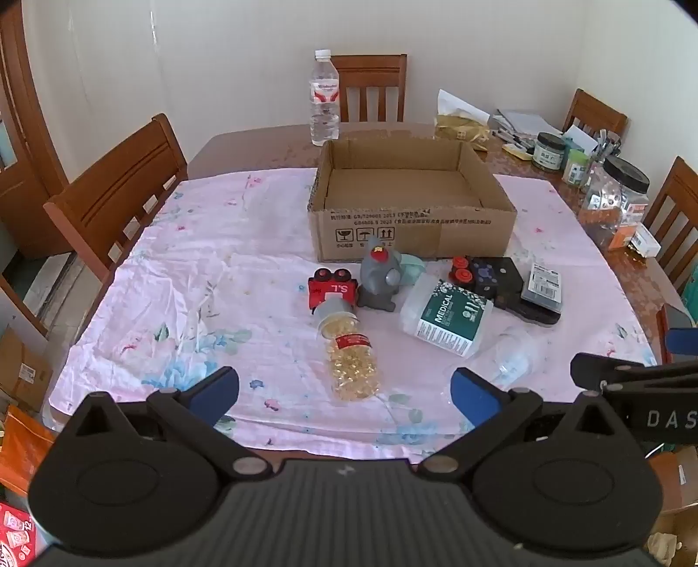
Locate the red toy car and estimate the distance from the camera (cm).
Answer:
(331, 289), 34cm
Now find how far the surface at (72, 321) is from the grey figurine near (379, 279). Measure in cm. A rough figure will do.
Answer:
188cm
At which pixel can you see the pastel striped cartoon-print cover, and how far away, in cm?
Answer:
I don't see the pastel striped cartoon-print cover anywhere in the frame.
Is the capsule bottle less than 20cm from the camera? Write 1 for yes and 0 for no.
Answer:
0
